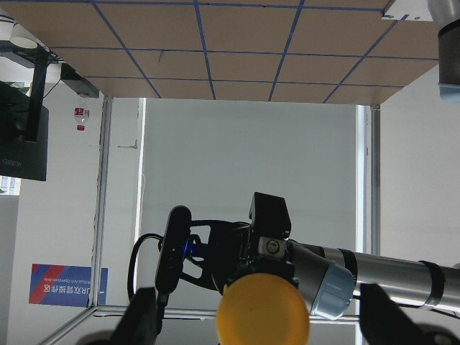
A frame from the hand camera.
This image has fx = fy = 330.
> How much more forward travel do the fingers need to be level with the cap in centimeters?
4.2 centimeters
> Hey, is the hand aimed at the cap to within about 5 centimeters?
Yes
